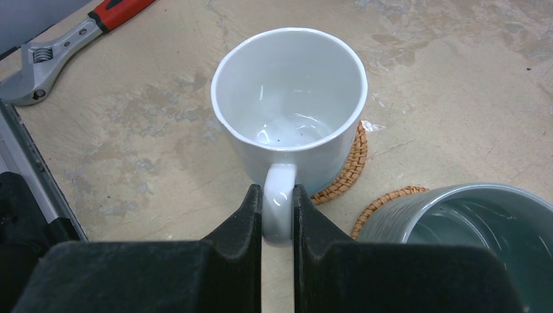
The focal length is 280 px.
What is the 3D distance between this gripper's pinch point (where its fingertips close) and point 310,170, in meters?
0.020

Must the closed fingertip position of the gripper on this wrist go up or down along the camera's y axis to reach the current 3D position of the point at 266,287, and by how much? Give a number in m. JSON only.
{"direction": "down", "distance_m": 0.082}

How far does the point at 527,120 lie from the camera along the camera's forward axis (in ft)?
0.784

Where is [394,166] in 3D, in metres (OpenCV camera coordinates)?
(0.095, 0.004, 0.237)

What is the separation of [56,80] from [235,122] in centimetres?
24.7

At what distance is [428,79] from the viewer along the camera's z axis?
0.258m

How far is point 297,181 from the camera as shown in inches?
6.30

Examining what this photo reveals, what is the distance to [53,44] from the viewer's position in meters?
0.298

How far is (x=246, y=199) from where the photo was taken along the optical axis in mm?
119

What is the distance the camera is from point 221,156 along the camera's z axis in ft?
0.834

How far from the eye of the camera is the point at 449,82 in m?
0.256

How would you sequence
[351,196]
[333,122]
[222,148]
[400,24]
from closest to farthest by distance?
[333,122] < [351,196] < [222,148] < [400,24]

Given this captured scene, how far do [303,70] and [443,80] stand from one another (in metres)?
0.150

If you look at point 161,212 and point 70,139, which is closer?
point 161,212

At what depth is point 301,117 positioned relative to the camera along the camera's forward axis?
0.216m

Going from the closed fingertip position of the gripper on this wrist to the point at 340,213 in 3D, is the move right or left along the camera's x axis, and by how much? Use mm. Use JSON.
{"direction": "right", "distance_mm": 49}

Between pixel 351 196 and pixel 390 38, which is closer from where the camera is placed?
pixel 351 196

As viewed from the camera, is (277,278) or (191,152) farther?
(191,152)

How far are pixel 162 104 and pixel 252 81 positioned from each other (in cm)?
13.2

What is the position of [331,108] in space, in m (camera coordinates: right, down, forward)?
(0.035, -0.037, 0.199)

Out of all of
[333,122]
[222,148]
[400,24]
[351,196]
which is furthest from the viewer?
[400,24]

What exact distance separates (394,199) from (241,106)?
0.422ft

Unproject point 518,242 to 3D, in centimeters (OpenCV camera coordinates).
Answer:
(12.9, 4.4, 15.2)

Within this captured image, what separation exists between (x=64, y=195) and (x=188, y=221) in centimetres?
12.3

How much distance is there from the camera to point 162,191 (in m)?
0.250

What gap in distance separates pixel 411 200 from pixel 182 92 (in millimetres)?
226

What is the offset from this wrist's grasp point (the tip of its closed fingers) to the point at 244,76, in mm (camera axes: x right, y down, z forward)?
(-22, -69, 31)
